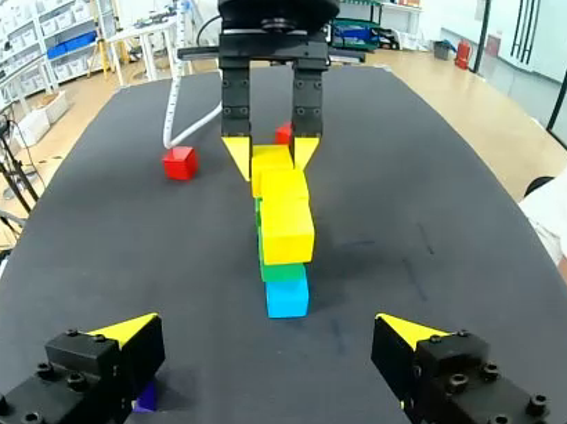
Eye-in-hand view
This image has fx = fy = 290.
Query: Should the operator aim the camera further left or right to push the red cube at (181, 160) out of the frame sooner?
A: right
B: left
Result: A
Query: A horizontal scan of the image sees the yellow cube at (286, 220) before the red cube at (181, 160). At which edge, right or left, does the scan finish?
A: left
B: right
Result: A
